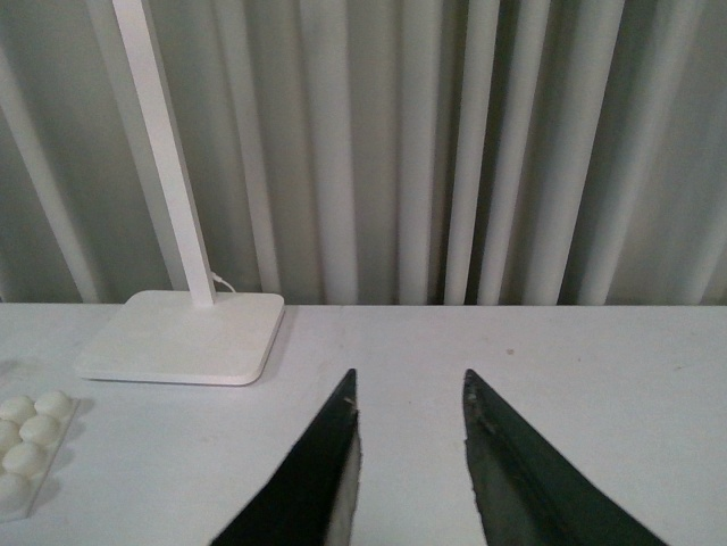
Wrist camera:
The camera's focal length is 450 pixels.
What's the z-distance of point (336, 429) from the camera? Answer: ~7.8 cm
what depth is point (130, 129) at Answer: ~53.6 cm
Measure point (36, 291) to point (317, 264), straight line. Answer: ~43.9 cm
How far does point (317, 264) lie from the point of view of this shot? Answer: ~62.4 cm
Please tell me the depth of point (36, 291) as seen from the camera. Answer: ~68.1 cm
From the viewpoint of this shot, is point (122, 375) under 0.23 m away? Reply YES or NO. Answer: NO
